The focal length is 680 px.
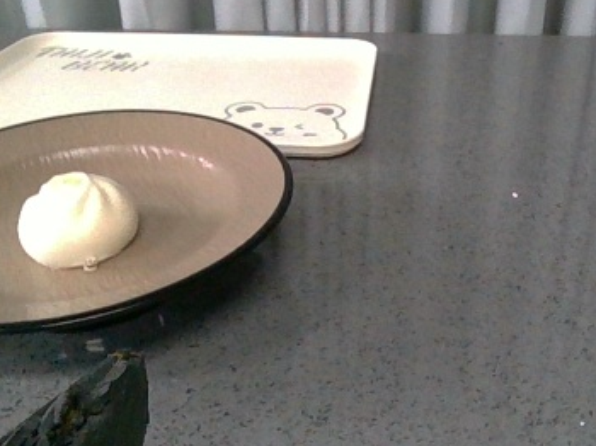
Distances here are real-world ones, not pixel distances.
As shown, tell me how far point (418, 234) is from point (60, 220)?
20.2cm

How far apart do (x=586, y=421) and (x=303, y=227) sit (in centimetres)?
20.5

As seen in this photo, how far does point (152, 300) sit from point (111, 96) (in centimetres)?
38.6

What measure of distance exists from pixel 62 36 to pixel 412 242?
0.53 meters

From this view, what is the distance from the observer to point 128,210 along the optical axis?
363mm

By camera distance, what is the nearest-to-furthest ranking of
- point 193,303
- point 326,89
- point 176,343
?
point 176,343 < point 193,303 < point 326,89

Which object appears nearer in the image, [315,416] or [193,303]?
[315,416]

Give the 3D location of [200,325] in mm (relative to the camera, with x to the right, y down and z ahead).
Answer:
(-48, 52, 345)

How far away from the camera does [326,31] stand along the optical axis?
80.7 cm

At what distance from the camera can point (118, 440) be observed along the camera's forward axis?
0.297 ft

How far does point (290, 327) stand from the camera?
340mm

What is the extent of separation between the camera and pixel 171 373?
0.32 meters

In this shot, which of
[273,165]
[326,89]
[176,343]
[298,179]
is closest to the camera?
[176,343]

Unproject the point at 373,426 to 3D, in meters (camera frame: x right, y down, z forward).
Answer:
(0.032, 0.085, 0.281)

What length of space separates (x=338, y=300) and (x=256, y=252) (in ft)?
0.22

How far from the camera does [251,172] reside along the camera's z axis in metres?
0.40

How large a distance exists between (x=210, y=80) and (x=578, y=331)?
0.44m

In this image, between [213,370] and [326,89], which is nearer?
[213,370]

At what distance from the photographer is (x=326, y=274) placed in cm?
37.9

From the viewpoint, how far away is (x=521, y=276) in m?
0.37

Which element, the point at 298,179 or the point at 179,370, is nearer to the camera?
the point at 179,370

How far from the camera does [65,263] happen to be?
1.132 ft

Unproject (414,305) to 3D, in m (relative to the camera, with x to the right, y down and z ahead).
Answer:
(0.061, 0.043, 0.352)
